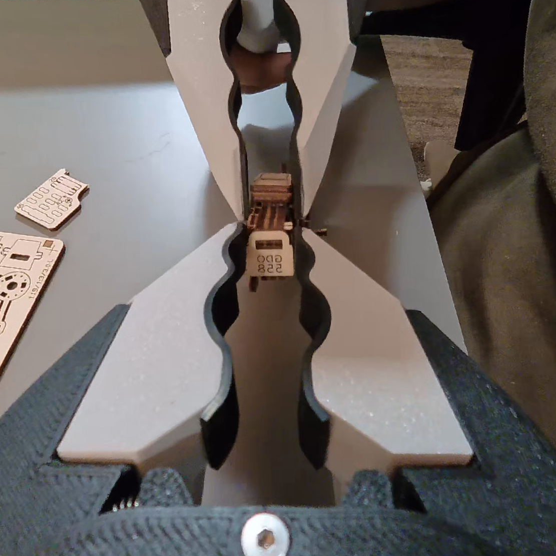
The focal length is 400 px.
Prompt: What is the true 3D distance from the surface at (450, 470) to the surface at (507, 226)?
Response: ~7.6 inches

Prompt: How far off is the surface at (85, 118) from the surface at (122, 231)?
Response: Around 4.0 inches.

Prompt: Work out how far the surface at (171, 253) is from the surface at (50, 403).
Response: About 5.7 inches.

Prompt: So how far away from us is the surface at (507, 226) in this picture?
Response: Maybe 8.7 inches.

